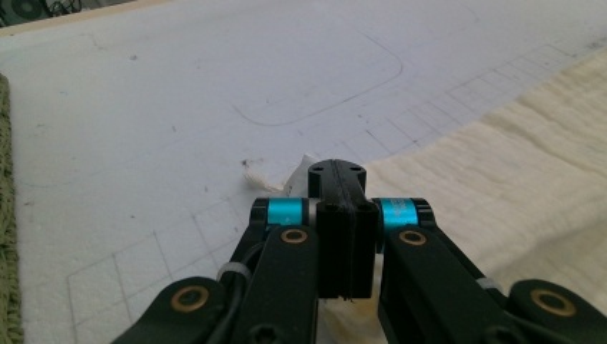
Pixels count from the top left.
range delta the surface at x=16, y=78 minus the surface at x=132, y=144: 4.2cm
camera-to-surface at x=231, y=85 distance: 23.3cm
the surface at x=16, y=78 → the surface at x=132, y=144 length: 13.0cm
